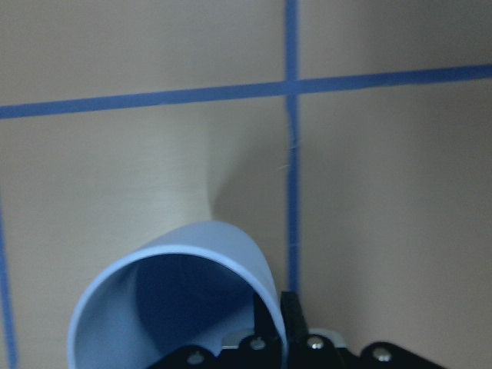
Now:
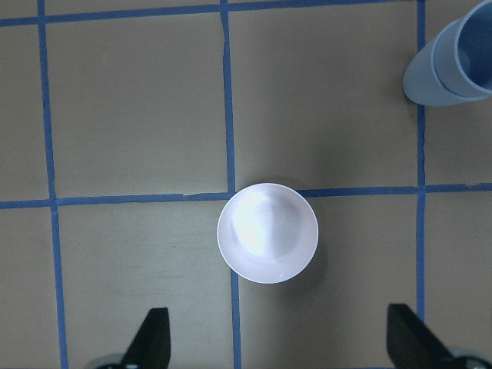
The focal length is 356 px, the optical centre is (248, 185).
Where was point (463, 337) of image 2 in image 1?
out of view
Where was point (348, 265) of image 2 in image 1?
out of view
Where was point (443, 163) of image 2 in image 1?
out of view
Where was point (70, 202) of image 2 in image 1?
out of view
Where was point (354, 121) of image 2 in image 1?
out of view
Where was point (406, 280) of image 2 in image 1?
out of view
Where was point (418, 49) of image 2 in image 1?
out of view
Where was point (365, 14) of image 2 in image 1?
out of view
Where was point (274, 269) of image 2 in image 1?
out of view
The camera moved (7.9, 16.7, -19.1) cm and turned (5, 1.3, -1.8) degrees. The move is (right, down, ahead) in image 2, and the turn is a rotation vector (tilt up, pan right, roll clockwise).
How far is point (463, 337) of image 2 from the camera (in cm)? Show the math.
Same point in image 1: out of view, so can't triangulate
Depth by eye ≈ 45.3 cm
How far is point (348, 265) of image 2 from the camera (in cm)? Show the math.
Same point in image 1: out of view, so can't triangulate
Depth by eye ≈ 45.5 cm
